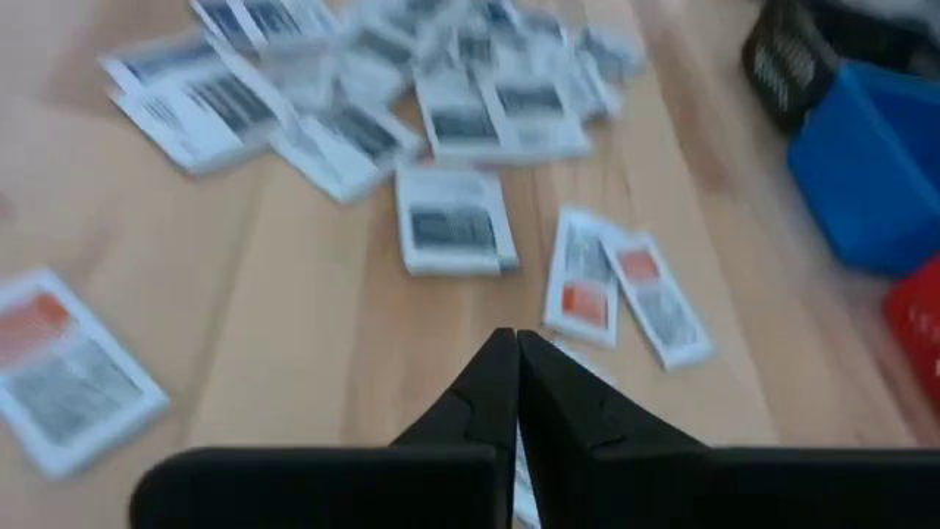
1. Give me the range from the camera to the white packet at (x=670, y=324). Roughly is fine. Use a full sentence.
From where the picture was taken, the white packet at (x=670, y=324) is about 21cm away.
2. farther from camera: the red-printed packet at (x=579, y=316) or the blue bin? Use a full sentence.
Of the red-printed packet at (x=579, y=316) and the blue bin, the one farther from the camera is the blue bin.
3. distance from the red-printed packet at (x=579, y=316) to the white packet at (x=670, y=324)? Roughly is fine. Use a full sentence.
A straight line from the red-printed packet at (x=579, y=316) to the white packet at (x=670, y=324) would be 5cm long.
